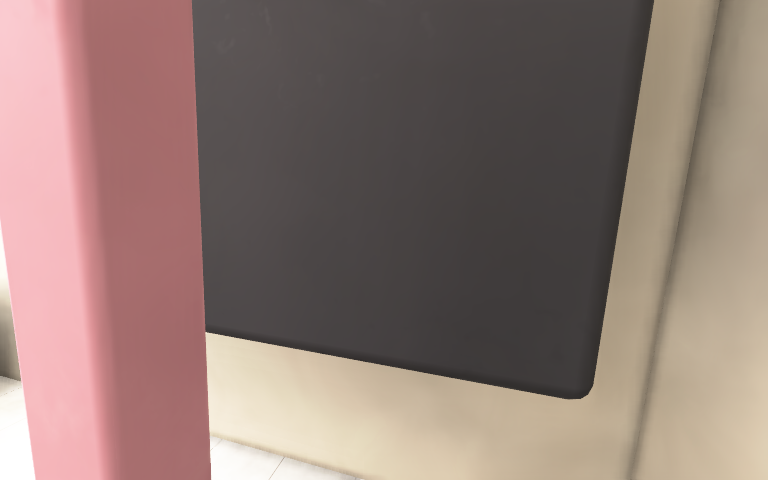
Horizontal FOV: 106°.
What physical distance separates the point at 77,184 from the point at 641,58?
64.8 centimetres

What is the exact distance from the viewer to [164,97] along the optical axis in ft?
0.641

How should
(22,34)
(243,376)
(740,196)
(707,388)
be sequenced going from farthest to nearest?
(243,376), (707,388), (740,196), (22,34)

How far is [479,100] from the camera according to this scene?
0.477m

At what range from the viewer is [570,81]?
0.443 meters

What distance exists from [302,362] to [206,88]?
3.013 ft

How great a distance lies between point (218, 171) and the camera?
61.6 centimetres

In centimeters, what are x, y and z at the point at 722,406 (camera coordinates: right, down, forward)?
(69.2, 34.0, 60.0)

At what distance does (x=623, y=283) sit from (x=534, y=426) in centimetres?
51.2

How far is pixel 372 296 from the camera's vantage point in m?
0.565

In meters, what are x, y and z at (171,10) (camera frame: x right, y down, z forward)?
(-0.141, -0.153, 0.195)

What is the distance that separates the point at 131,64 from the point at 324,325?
0.509 meters

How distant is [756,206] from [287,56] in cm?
93.9

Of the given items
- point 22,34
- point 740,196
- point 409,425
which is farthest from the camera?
point 409,425

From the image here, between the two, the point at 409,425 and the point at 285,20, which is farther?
the point at 409,425

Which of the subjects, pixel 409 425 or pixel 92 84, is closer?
pixel 92 84

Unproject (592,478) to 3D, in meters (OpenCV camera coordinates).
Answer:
(0.635, 0.726, 0.893)

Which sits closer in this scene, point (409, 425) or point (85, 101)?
point (85, 101)

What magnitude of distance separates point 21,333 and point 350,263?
0.417 metres

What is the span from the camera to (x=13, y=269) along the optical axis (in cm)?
17.9

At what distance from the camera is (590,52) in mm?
432

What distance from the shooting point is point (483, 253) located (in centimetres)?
50.5

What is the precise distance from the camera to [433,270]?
530 mm
